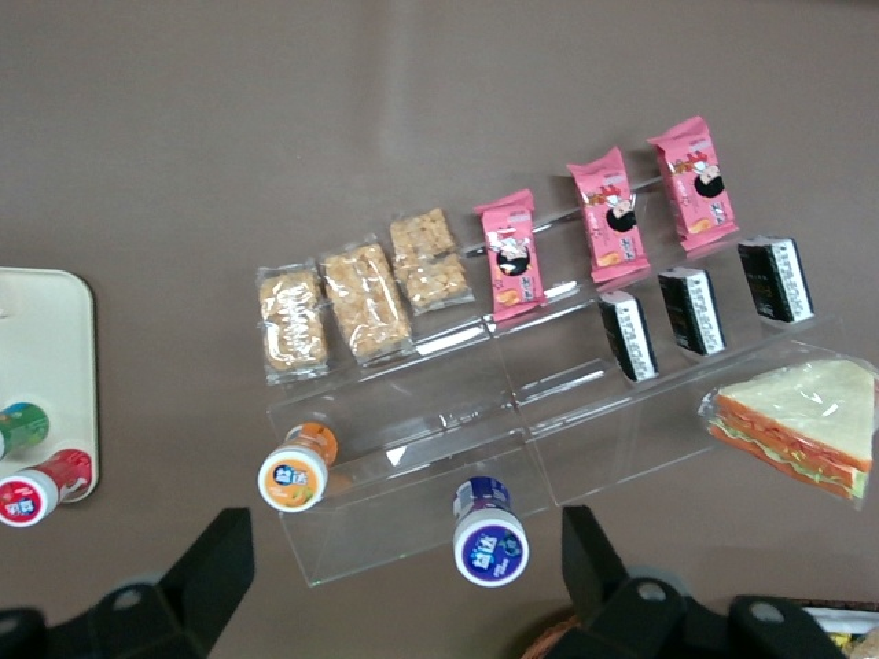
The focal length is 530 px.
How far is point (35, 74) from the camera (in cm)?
55.3
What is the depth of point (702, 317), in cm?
45.8
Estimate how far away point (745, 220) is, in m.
0.590
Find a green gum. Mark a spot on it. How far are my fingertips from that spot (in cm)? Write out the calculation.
Where the fingertips would meet: pixel (412, 512), depth ≈ 15.5 cm
Green gum: pixel (15, 429), depth ≈ 55.4 cm
Forward = object depth - fingertip depth = 55.4 - 15.5 = 39.9 cm
Right of the fingertips ≈ -44.5 cm
Down from the fingertips ≈ 5.1 cm
Total distance = √(forward² + right² + down²) = √(39.9² + (-44.5)² + 5.1²) = 60.0 cm
